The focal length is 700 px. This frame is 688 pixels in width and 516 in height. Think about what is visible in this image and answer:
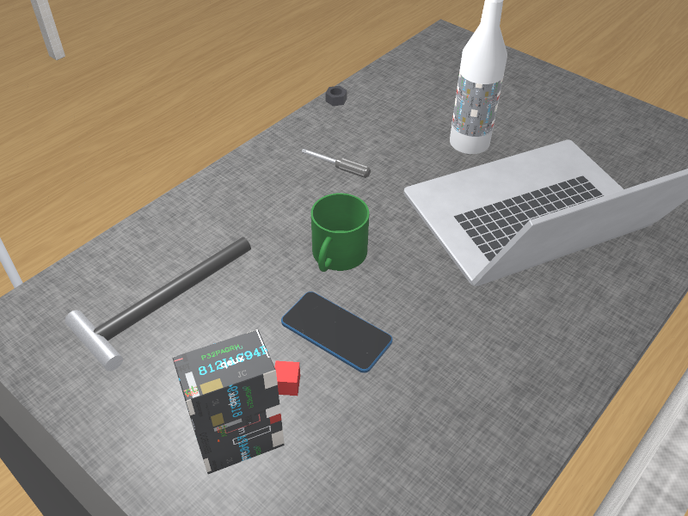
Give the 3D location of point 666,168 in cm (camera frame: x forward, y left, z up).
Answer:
(126.8, -58.9, 16.4)

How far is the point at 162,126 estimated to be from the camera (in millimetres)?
2774

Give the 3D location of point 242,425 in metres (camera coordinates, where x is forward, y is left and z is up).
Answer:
(0.810, 0.119, -0.195)

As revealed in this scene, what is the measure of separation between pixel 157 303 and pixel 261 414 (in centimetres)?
29.6

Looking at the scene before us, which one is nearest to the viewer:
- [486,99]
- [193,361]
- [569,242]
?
[193,361]

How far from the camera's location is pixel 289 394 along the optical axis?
934 millimetres

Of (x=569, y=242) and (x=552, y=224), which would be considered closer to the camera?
(x=552, y=224)

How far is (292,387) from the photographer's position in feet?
3.020

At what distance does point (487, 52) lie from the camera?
3.765 feet

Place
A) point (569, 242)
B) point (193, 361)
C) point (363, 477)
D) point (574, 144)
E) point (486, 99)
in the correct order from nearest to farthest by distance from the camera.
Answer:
1. point (193, 361)
2. point (363, 477)
3. point (569, 242)
4. point (486, 99)
5. point (574, 144)

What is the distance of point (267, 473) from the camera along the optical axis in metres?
0.859

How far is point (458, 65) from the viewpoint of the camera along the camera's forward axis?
4.919ft

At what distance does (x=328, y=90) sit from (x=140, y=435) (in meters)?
0.789

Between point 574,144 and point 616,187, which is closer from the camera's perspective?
point 616,187

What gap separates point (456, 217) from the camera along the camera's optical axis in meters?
1.157

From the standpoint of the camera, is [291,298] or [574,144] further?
[574,144]

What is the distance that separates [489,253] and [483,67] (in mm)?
316

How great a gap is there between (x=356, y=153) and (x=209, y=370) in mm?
641

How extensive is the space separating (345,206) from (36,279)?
0.491 metres

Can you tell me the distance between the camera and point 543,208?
1.174 meters

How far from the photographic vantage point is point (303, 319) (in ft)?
3.325

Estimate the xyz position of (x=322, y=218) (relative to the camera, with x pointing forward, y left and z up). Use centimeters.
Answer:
(111.2, 3.4, 6.3)

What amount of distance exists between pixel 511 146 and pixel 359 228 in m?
0.430
